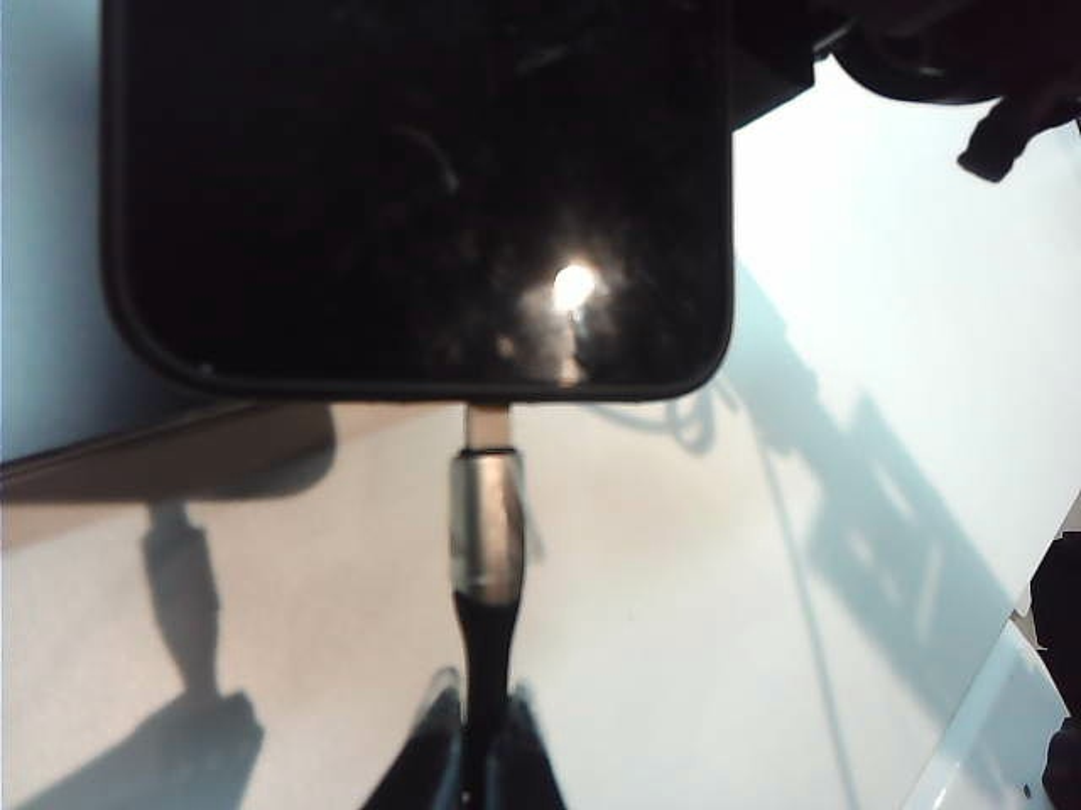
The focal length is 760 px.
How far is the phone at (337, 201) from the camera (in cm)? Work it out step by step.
Actual size ≈ 8.0 cm
Opposite edges: (100, 201), (732, 201)
Size in pixels = 732 - 100 = 632 px
Depth = focal length × actual size / size in pixels = 760 × 8.0 / 632 = 9.6 cm
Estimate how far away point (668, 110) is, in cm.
10.5
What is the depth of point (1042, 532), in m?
0.433
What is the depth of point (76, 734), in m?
0.129
